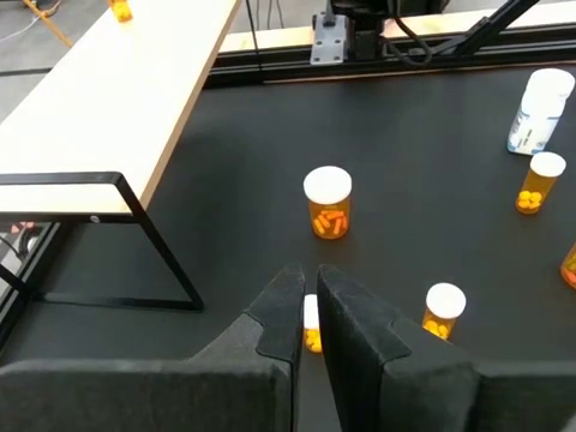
Suppose a fan blew on the white bottle at [552, 83] from the side that faces away from the centre of the picture. Which way would it get pushed, left or right?
Left
From which side of the photo should a sideways-moving cover start so that the white bottle at [552, 83] stays visible longer than the white cap at [329, 180], left or right?
Left
